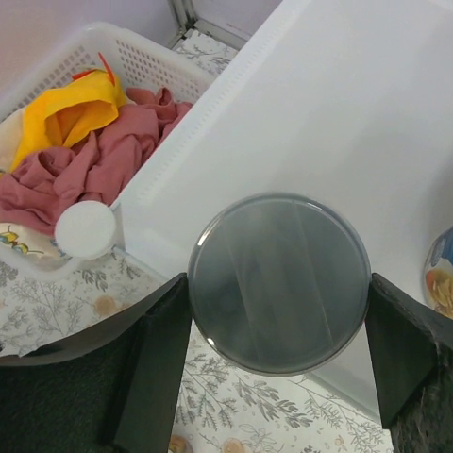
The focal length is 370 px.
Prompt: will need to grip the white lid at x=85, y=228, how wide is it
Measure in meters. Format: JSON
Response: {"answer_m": 0.037}

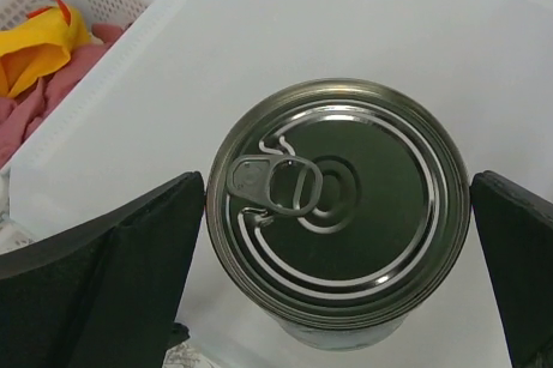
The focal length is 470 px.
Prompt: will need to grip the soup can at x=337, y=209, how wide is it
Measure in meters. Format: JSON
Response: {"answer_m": 0.078}

